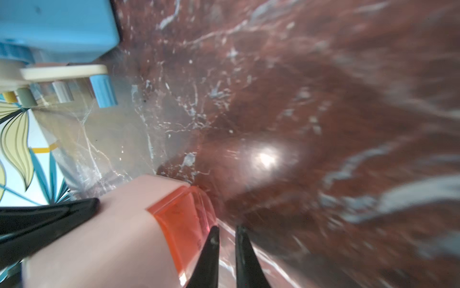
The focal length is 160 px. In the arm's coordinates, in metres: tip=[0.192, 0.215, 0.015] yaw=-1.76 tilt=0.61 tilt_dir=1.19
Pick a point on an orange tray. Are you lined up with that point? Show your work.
Orange tray: pixel (184, 224)
Going straight down, the gripper lands at: (234, 224)
Offset right in the picture ≈ -0.022 m
Offset up in the picture ≈ 0.005 m
Picture right, in the arm's axes = (cos(yaw), sin(yaw)) = (cos(-1.76), sin(-1.76)) = (-0.188, -0.982)
Picture up, in the arm's axes = (-sin(yaw), cos(yaw)) = (0.982, -0.188)
Move = offset right × picture right + offset up × picture up = -0.022 × (-0.188, -0.982) + 0.005 × (0.982, -0.188) = (0.009, 0.021) m
New position = tip + move = (0.192, 0.215) + (0.009, 0.021) = (0.201, 0.236) m
Length of the move = √(0.009² + 0.021²) = 0.023 m
Lined up (within 0.02 m)? 0.023 ≥ 0.02, so no
